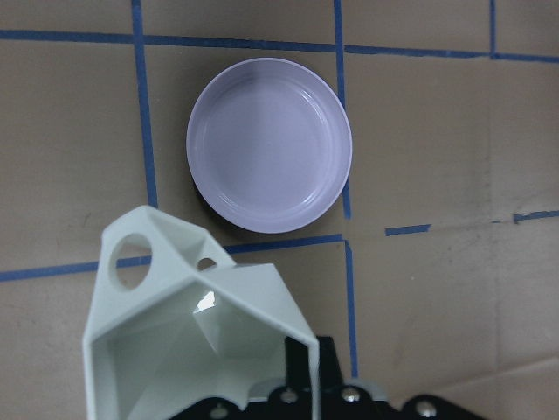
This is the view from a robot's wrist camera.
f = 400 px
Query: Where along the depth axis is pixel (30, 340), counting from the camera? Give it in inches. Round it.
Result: 17
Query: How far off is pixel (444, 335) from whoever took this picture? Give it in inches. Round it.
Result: 23
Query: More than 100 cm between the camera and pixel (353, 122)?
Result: nope
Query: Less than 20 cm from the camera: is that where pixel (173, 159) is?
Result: nope
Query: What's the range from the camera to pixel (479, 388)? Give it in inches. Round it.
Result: 24
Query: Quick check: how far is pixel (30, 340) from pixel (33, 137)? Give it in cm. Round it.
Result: 21
